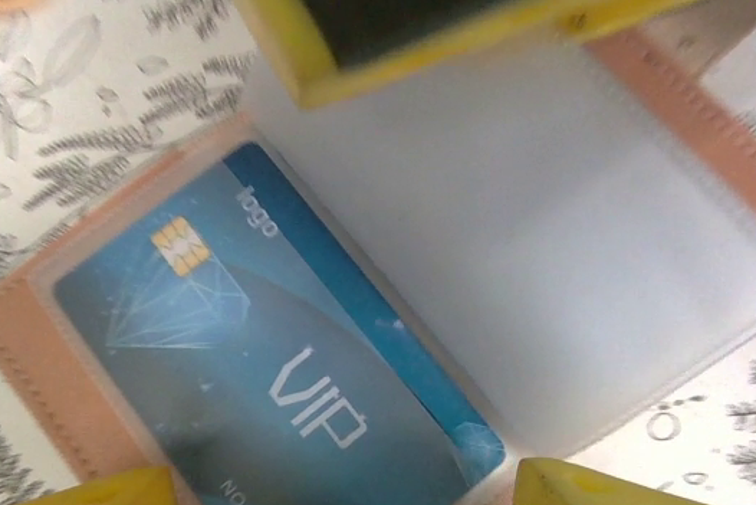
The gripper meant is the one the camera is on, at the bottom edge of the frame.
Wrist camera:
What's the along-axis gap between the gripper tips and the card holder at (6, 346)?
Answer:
3.0 centimeters or so.
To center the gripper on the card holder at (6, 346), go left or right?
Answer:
Left, no doubt.
